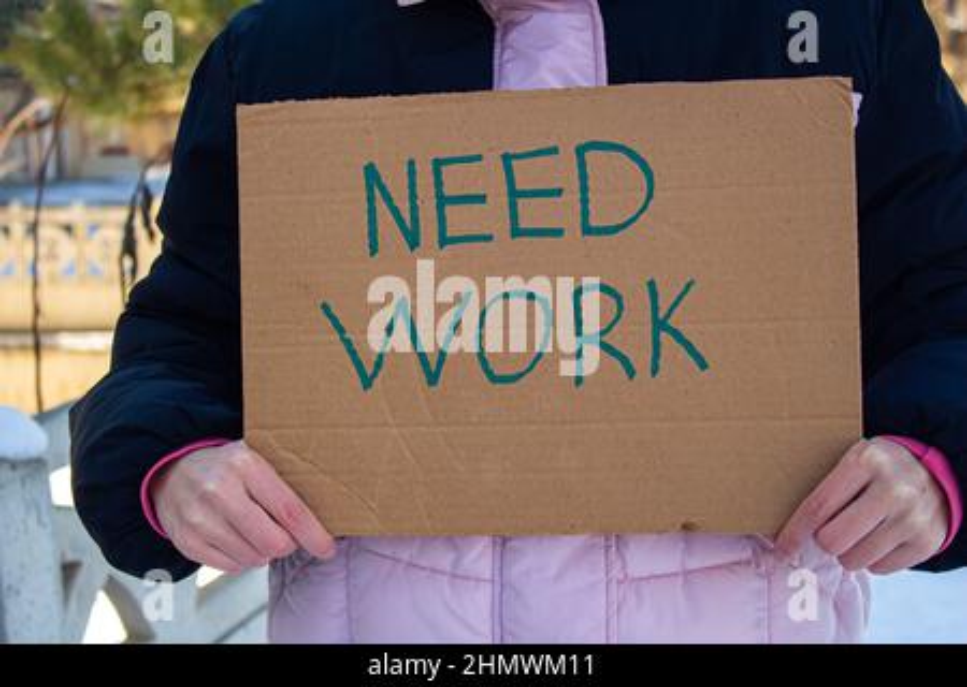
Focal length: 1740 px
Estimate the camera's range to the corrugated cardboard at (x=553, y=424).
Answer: 1208 mm.
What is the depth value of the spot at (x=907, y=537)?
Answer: 1166 mm.
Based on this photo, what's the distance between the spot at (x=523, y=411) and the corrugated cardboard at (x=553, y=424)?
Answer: 23 mm.
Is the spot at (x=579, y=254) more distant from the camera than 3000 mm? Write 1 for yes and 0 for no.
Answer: 0
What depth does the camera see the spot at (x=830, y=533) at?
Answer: 1173 mm.
